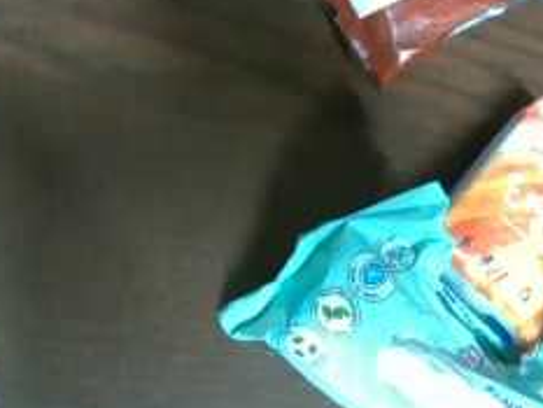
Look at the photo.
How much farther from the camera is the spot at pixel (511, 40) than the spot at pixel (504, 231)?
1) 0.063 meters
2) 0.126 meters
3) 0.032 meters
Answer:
1
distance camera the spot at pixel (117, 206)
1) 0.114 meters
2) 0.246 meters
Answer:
2
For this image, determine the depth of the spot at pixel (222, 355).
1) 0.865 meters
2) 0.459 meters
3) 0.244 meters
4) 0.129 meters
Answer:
3
